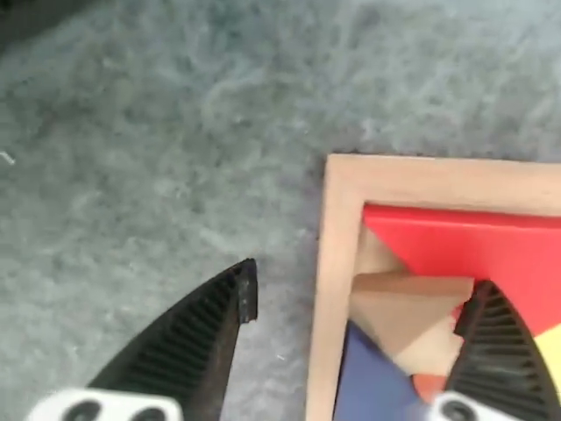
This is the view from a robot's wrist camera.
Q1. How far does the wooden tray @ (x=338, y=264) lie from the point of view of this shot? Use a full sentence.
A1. Seen from the camera, the wooden tray @ (x=338, y=264) lies at a depth of 0.115 m.

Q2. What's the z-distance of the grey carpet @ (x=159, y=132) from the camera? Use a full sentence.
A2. The distance from the camera to the grey carpet @ (x=159, y=132) is 0.108 m.

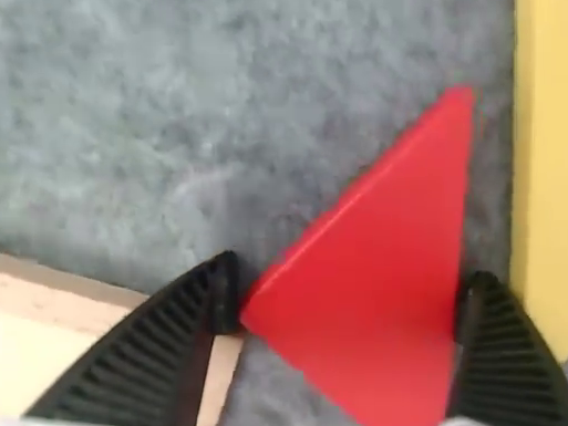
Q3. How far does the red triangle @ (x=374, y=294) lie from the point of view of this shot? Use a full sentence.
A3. Seen from the camera, the red triangle @ (x=374, y=294) lies at a depth of 0.116 m.

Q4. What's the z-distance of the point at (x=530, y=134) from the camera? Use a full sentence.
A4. The distance from the camera to the point at (x=530, y=134) is 0.106 m.

